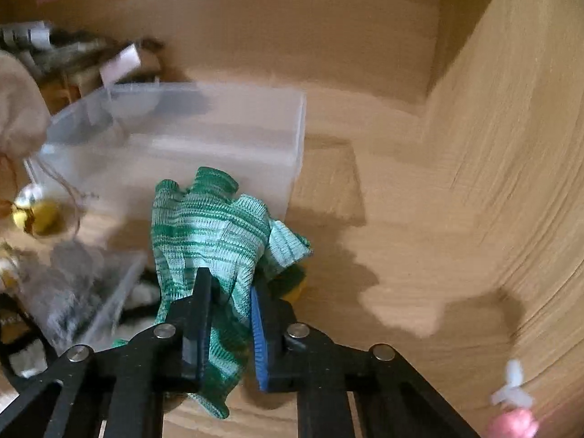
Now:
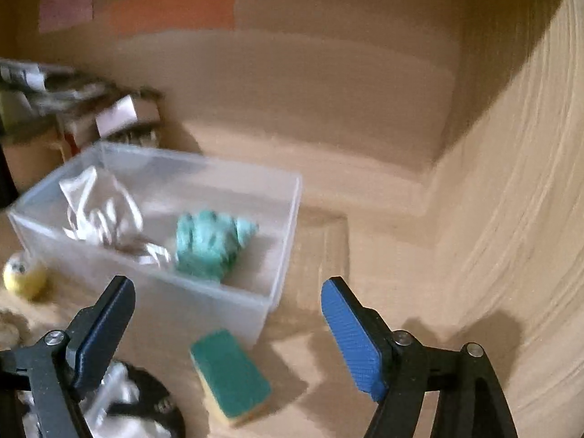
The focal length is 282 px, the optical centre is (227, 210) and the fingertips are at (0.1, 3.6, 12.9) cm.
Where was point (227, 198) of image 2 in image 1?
[234, 129]
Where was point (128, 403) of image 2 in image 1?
[149, 304]
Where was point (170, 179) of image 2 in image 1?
[178, 118]
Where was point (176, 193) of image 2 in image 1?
[184, 127]
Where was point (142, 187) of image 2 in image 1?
[151, 126]
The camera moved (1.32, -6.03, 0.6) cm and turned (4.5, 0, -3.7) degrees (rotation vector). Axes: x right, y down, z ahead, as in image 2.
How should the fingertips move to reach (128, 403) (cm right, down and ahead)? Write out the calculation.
Match in image 1: (149, 304)
Lens distortion: too large to triangulate
Depth ≈ 14.2 cm
Right of the camera ≈ -6.4 cm
Down from the camera ≈ 12.5 cm
Offset = (right, down, depth) - fingertips = (-6.4, 12.5, 14.2) - (0.1, 3.6, 12.9) = (-6.5, 8.9, 1.3) cm
Between the fingers? no
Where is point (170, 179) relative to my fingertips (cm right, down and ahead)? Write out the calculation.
Match in image 1: (178, 118)
Lens distortion: too large to triangulate
Depth ≈ 32.5 cm
Right of the camera ≈ -6.7 cm
Down from the camera ≈ -3.7 cm
Offset = (right, down, depth) - fingertips = (-6.7, -3.7, 32.5) - (0.1, 3.6, 12.9) = (-6.8, -7.3, 19.6) cm
Between the fingers? no
